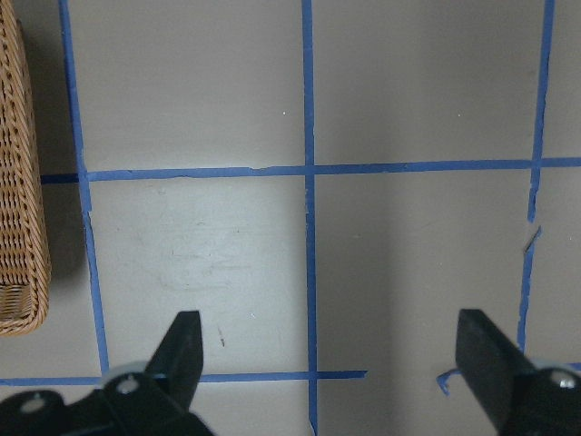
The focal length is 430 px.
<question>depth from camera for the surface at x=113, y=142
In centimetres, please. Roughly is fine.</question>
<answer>About 44 centimetres from the camera.</answer>
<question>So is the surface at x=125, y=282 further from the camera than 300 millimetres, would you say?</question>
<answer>Yes</answer>
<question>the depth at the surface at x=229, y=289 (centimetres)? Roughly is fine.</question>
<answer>Maybe 47 centimetres.</answer>
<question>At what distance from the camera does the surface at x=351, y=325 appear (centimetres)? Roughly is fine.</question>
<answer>Close to 48 centimetres.</answer>
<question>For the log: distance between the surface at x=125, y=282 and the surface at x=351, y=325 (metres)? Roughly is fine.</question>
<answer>Approximately 0.26 metres.</answer>
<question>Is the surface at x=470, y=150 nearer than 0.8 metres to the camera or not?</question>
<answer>Yes</answer>
